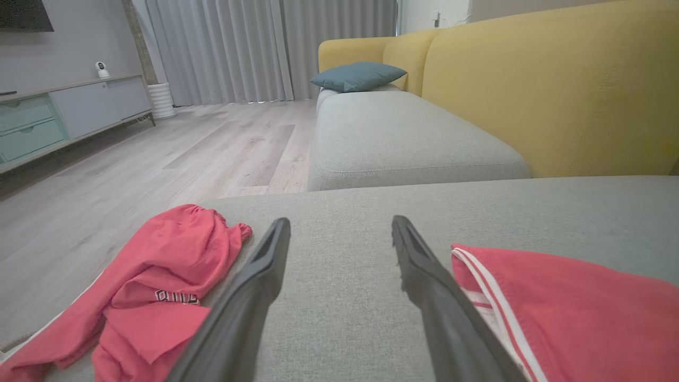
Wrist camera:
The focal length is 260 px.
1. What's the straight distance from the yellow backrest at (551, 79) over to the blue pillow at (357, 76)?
1.17 m
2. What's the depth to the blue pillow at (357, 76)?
1.60 m
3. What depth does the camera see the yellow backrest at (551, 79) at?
0.61 m
